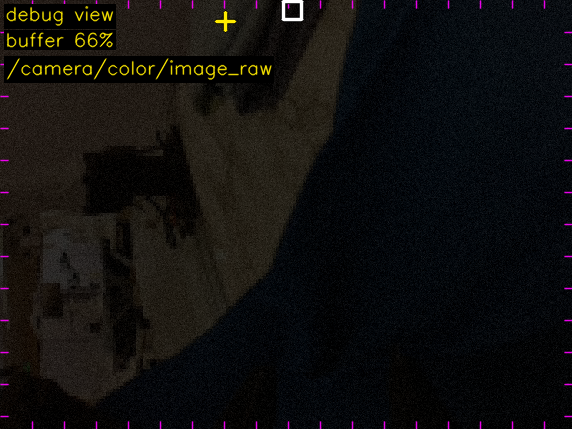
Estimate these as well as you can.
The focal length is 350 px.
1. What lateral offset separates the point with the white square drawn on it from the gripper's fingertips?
1.9cm to the left
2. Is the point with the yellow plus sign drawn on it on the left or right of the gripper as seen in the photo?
Left
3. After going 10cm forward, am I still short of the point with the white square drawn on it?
Yes
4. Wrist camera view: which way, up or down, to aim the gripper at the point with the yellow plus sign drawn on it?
Up
